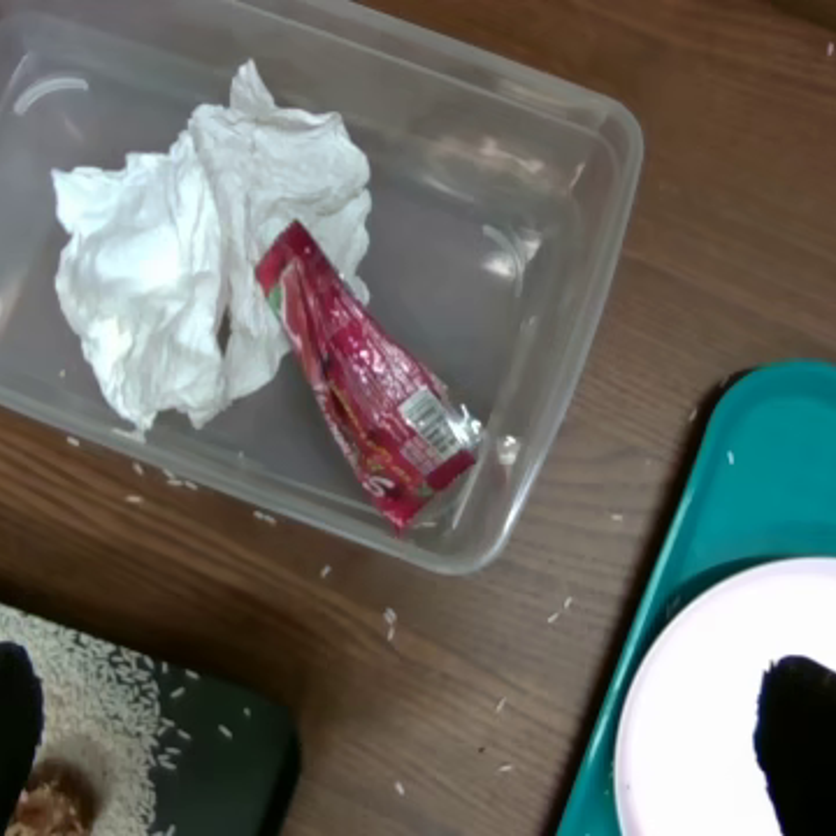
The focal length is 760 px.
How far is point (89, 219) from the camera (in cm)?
36.3
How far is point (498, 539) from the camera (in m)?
0.306
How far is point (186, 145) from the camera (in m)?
0.355
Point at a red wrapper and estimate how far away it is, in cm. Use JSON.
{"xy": [407, 437], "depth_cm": 34.3}
